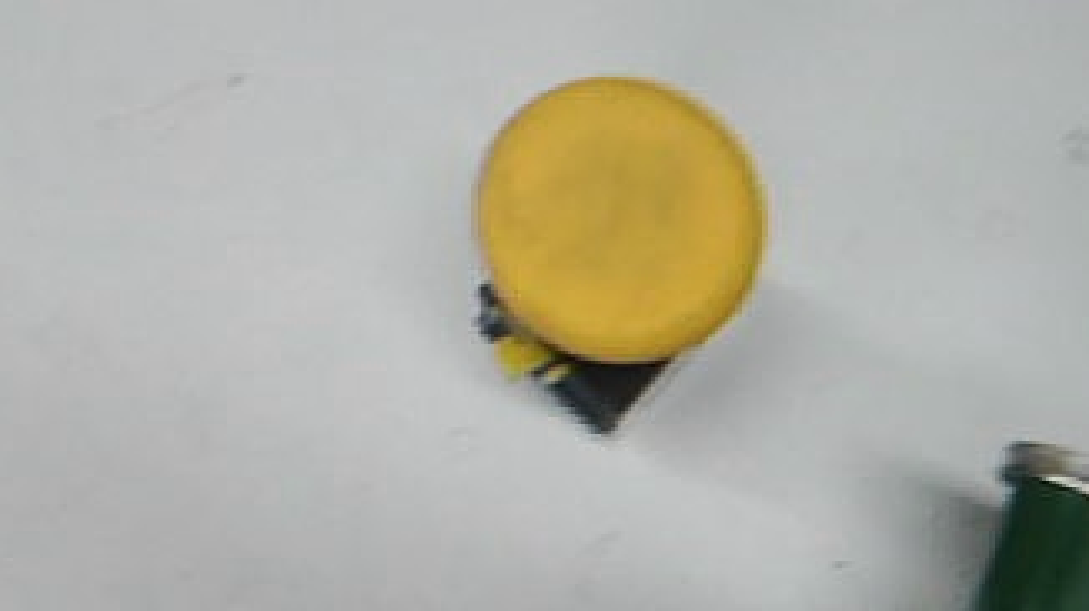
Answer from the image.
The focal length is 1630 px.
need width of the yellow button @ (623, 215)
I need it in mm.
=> 37 mm.
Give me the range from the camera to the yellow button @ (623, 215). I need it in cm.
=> 21.6 cm.
